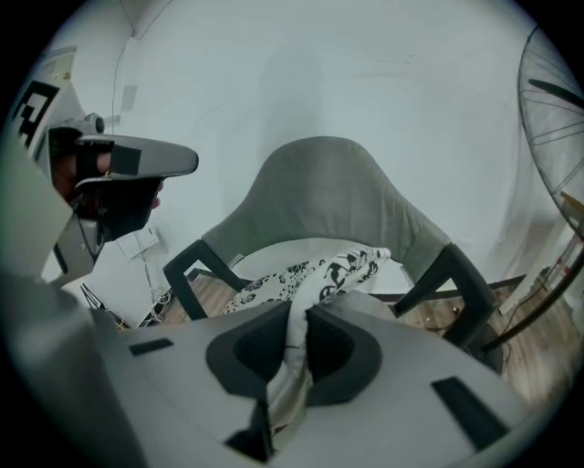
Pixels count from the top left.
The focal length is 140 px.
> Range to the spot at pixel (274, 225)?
390 millimetres
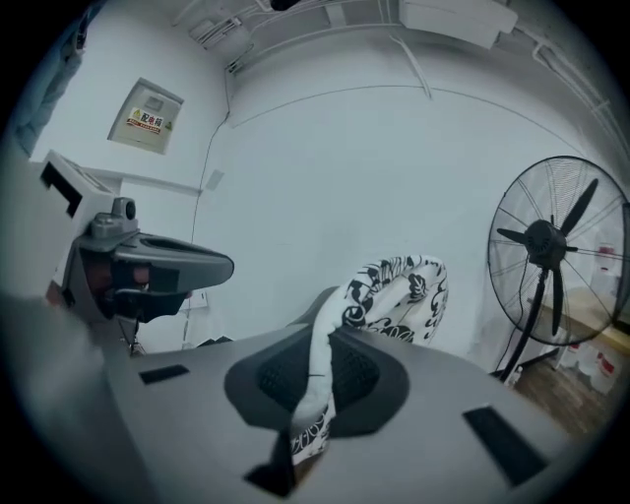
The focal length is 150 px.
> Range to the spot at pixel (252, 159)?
1016 millimetres
